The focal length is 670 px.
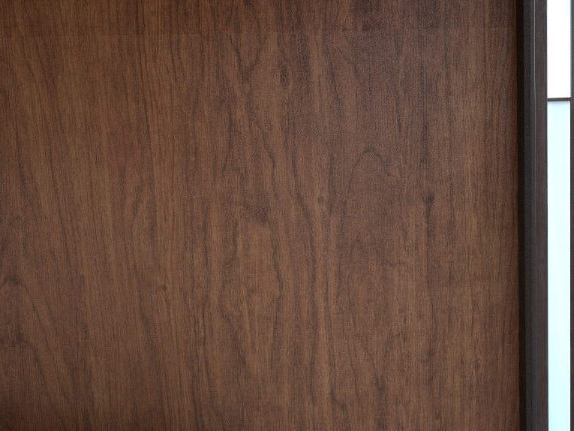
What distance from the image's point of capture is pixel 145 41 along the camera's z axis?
74.6 inches

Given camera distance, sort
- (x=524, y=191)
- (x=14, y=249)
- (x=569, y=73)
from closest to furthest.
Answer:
1. (x=569, y=73)
2. (x=14, y=249)
3. (x=524, y=191)

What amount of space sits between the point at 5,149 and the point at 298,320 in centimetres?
98

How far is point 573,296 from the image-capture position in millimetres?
1814

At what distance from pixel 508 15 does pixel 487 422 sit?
4.20 ft

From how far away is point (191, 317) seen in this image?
78.2 inches

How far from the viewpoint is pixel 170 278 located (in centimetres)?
197

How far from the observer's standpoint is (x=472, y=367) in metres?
2.11

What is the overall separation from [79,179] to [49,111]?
0.20 meters

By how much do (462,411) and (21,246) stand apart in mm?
1440

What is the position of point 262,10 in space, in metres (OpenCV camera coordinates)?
(-0.07, -0.59, 1.93)

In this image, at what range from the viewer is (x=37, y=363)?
6.38 ft

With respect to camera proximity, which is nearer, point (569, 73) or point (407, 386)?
point (569, 73)

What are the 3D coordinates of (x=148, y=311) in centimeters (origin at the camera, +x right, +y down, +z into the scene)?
(-41, 28, 197)

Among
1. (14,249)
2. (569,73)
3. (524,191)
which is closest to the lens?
(569,73)

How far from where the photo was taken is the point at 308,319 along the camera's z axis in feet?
6.66

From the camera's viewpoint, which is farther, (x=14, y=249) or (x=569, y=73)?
(x=14, y=249)

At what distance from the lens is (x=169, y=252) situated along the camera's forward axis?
1.96 meters

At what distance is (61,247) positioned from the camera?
6.30 feet

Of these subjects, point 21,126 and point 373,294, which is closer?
point 21,126

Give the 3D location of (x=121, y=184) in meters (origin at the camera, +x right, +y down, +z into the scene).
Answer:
(-0.48, -0.09, 1.92)

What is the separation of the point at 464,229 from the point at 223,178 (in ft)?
2.50

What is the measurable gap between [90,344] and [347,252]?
2.65ft
